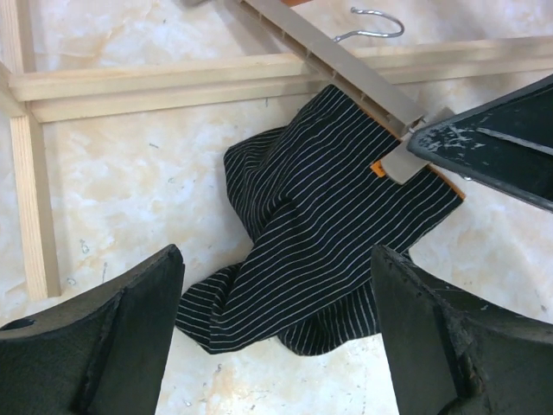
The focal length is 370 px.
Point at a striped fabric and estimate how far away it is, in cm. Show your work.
Position in the image: (317, 207)
Edges: (232, 350), (378, 123)
Size in the image = √((378 - 232)² + (350 - 123)²) = 270 px
True size ≈ 17.4 cm
Depth = focal length · true size / size in the image = 370 · 17.4 / 270 = 23.8 cm
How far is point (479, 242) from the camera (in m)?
0.330
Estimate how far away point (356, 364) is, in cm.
29.0
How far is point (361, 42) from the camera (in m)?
0.347
